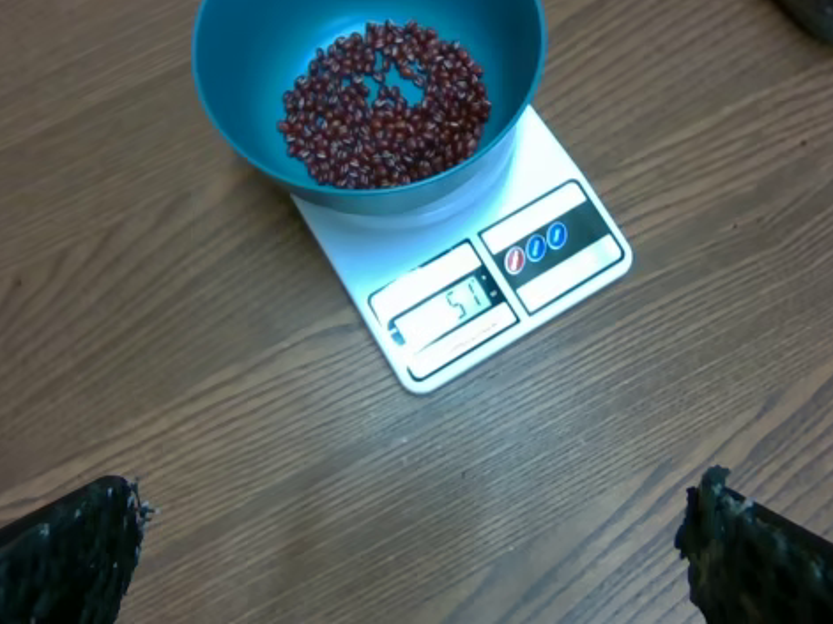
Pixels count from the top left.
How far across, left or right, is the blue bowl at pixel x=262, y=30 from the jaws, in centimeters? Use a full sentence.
Lining my fingers up with the blue bowl at pixel x=262, y=30 takes a sideways move of 8.6 cm left.
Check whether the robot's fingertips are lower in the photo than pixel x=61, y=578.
No.
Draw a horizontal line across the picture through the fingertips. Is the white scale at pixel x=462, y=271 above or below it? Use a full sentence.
In the picture, the white scale at pixel x=462, y=271 is above the fingertips.
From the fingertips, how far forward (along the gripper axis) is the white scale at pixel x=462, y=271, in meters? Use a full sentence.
Along the tool axis, the white scale at pixel x=462, y=271 sits beyond the tool tip by 0.230 m.
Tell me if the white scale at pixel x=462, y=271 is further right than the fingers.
Yes
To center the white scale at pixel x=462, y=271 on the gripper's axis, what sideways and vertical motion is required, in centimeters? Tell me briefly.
It's 2.4 cm right and 5.2 cm down.
